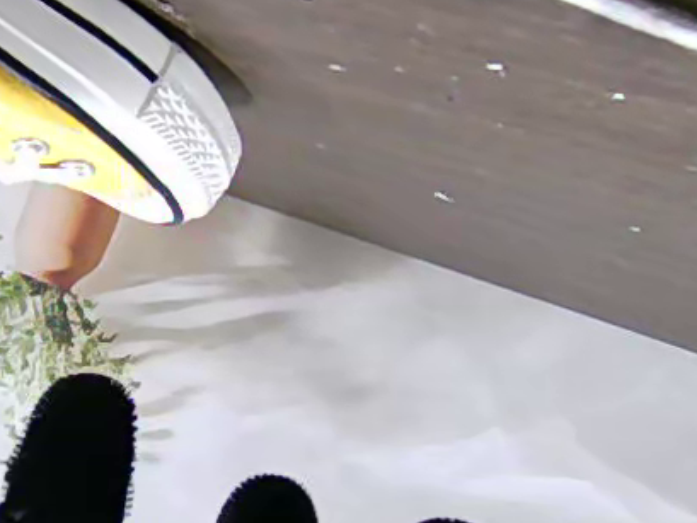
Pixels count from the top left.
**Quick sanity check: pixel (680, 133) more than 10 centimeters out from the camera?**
Yes

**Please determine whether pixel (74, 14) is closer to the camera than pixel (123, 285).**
Yes

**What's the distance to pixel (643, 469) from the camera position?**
48.4 centimeters

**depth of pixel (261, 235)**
57.6 centimeters

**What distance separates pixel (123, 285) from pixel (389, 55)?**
41.6 centimeters

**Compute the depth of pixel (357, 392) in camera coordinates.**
54.0 centimeters

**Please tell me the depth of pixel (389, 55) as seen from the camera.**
22.5 centimeters

